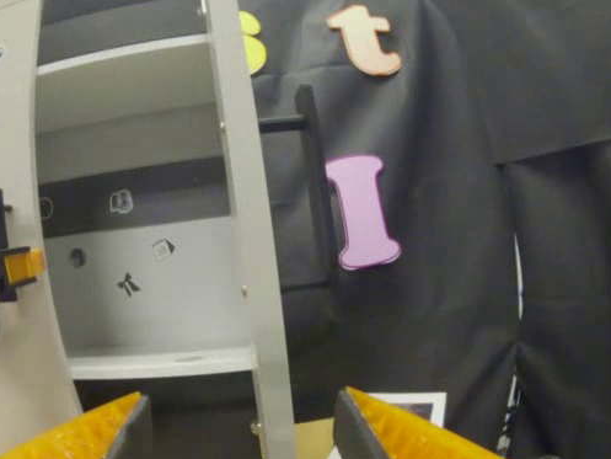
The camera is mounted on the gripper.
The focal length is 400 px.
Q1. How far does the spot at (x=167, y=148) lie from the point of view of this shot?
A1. Estimated at 15.0 in.

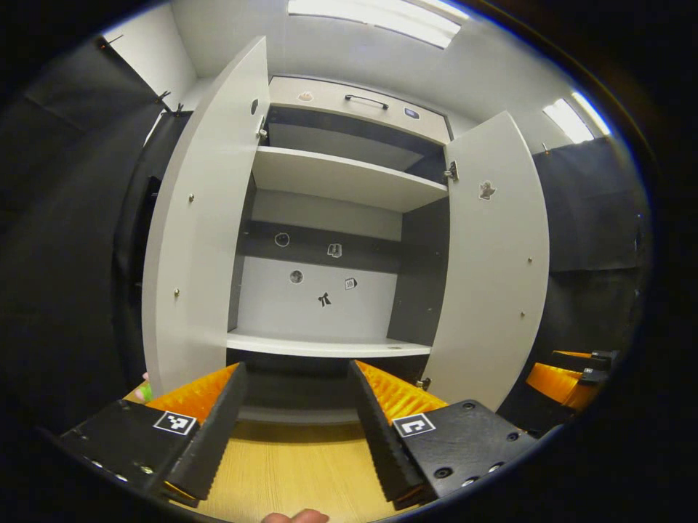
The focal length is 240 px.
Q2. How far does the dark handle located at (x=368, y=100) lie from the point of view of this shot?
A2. Estimated at 16.5 in.

